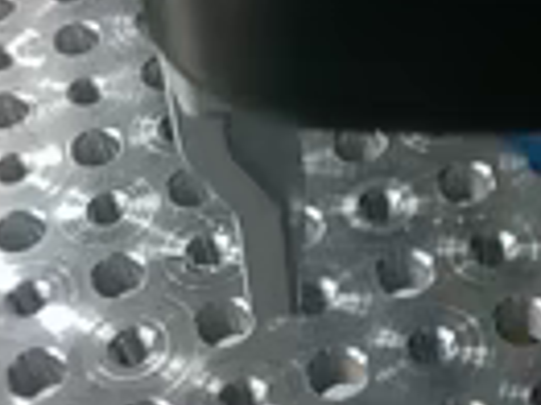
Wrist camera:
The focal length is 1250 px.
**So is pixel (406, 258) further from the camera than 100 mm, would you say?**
Yes.

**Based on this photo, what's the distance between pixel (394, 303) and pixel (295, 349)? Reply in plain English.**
That's roughly 16 mm.

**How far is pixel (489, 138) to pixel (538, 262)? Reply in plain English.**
approx 26 mm

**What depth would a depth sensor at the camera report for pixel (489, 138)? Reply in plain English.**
Depth: 204 mm.

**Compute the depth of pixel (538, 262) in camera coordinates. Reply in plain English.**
Roughly 188 mm.

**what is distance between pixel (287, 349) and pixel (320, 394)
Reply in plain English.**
About 10 mm, straight-line.

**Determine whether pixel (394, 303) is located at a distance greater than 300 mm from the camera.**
No.

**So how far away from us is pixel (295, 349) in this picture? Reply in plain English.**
That's 186 mm.

